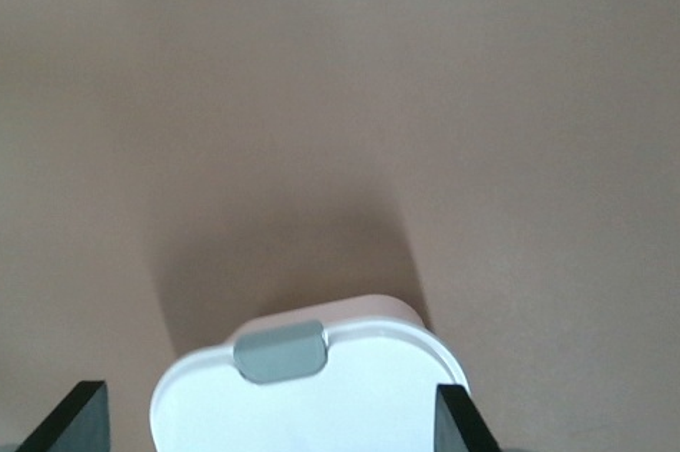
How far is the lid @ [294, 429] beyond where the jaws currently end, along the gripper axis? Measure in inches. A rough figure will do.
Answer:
Roughly 9 inches
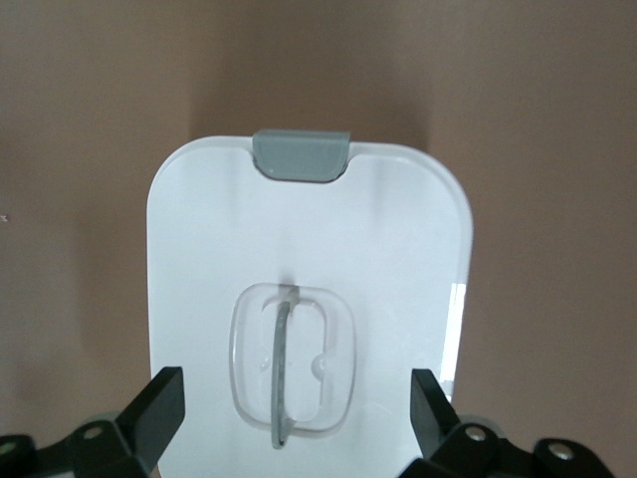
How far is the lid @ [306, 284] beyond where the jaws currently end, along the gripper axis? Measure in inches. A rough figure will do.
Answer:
Roughly 5 inches
